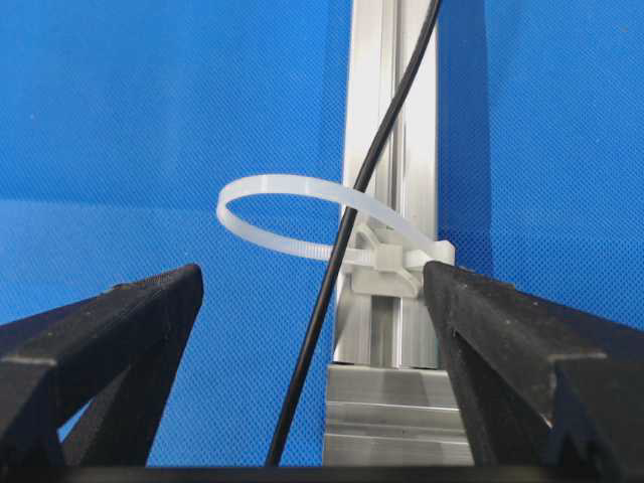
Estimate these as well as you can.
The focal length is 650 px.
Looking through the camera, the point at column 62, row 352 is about eight centimetres away.
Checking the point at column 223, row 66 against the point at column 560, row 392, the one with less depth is the point at column 560, row 392.
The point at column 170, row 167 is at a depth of twenty-four centimetres.
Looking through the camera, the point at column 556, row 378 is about eight centimetres away.
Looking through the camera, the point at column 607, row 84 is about twenty-four centimetres away.
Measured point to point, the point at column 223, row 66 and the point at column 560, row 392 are twenty-one centimetres apart.
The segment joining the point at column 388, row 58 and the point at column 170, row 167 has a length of nine centimetres.
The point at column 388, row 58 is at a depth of twenty-two centimetres.
